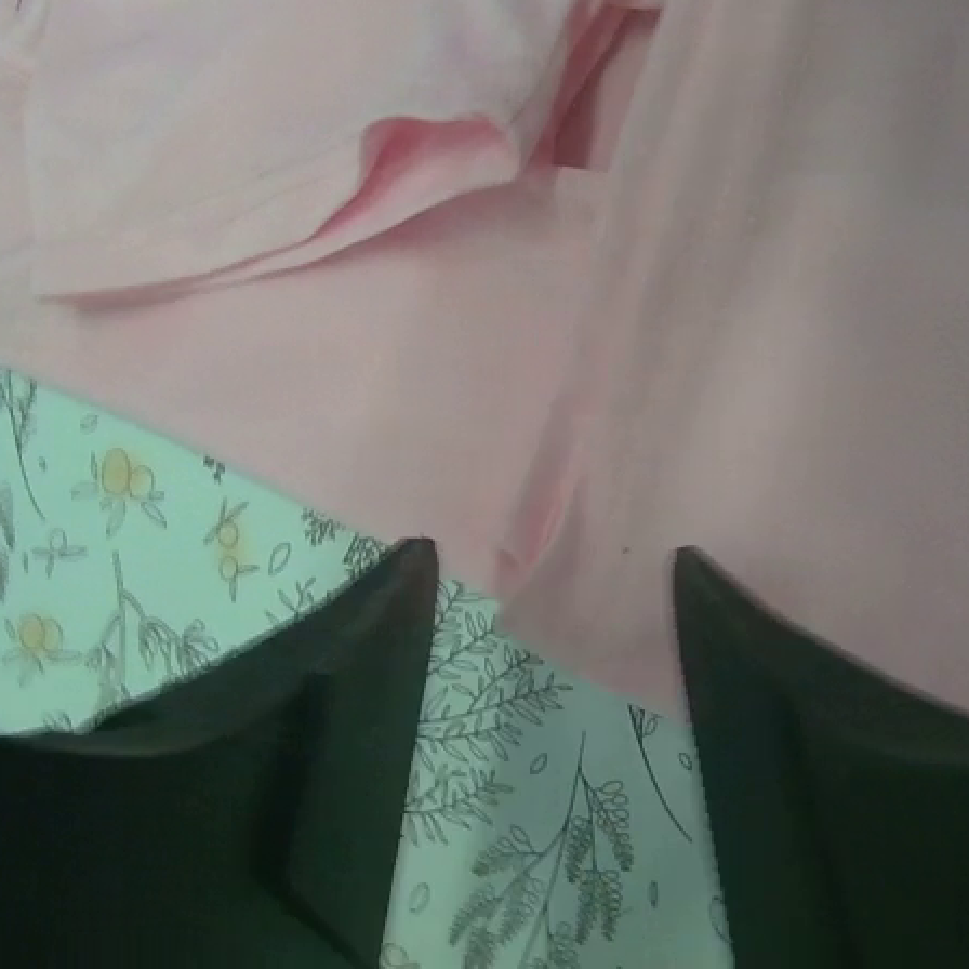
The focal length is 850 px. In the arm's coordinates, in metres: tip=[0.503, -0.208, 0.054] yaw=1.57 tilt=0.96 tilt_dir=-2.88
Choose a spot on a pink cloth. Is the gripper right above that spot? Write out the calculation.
Pink cloth: at (892, 321)
Going straight down, the gripper lands at: (598, 549)
Gap right in the picture ≈ 0.057 m
Gap up in the picture ≈ 0.045 m
Picture right, in the arm's axes = (cos(yaw), sin(yaw)) = (cos(1.57), sin(1.57)) = (0.001, 1.000)
Picture up, in the arm's axes = (-sin(yaw), cos(yaw)) = (-1.000, 0.001)
Move = gap right × picture right + gap up × picture up = 0.057 × (0.001, 1.000) + 0.045 × (-1.000, 0.001) = (-0.045, 0.057) m
New position = tip + move = (0.503, -0.208) + (-0.045, 0.057) = (0.458, -0.151) m
Length of the move = √((-0.045)² + 0.057²) = 0.073 m
Lined up (within 0.02 m)? 0.073 ≥ 0.02, so no
